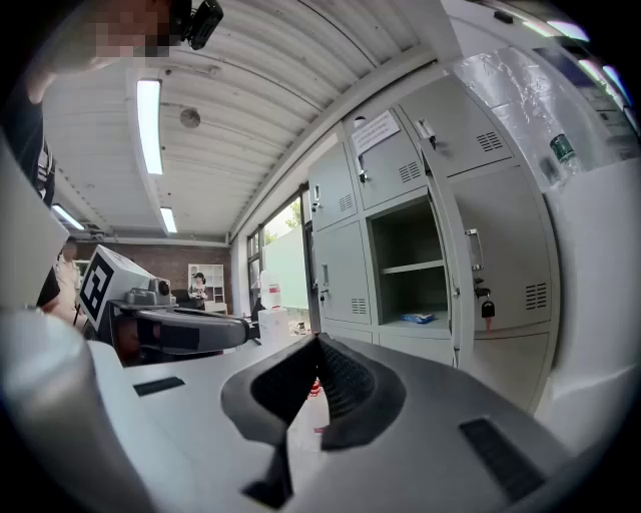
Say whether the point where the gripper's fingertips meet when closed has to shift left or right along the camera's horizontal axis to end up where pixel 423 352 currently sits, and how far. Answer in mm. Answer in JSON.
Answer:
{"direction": "right", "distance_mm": 340}

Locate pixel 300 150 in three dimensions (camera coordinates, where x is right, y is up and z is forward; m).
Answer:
(-0.234, 1.316, 1.617)

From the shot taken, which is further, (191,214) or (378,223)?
(191,214)

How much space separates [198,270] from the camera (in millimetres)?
3618

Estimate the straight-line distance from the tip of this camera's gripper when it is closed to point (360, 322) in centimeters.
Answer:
54.0

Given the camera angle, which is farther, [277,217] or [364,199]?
[277,217]

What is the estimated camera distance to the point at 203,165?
169.5 centimetres

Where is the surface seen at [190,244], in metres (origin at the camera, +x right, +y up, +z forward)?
(-3.729, 0.381, 3.575)

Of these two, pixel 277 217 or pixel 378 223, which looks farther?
pixel 277 217

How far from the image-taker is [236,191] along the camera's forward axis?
2502 mm

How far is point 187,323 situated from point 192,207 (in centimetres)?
380.8

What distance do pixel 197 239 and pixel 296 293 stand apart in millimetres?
3709

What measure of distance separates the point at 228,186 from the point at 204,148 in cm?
90.4

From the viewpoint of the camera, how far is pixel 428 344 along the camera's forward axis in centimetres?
37.8

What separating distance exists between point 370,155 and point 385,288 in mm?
563

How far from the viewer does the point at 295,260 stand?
7.494 ft

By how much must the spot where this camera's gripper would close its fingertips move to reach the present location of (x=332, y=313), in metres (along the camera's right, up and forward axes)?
(0.064, -0.208, 0.585)

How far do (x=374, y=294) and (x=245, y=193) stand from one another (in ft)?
9.820

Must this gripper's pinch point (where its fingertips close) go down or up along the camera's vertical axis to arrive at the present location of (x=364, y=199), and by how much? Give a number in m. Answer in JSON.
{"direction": "up", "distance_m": 0.291}

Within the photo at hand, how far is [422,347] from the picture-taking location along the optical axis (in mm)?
391

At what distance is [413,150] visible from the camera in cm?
42.2

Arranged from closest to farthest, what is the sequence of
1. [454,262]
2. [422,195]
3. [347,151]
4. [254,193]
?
[454,262] → [422,195] → [347,151] → [254,193]

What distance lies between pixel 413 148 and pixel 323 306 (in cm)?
77.7

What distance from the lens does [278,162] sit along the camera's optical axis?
1.951 m

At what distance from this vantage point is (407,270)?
49.7cm

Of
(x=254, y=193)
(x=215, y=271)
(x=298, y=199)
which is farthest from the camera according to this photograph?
(x=215, y=271)

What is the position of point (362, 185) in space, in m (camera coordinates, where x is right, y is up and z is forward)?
(0.177, 0.304, 0.588)
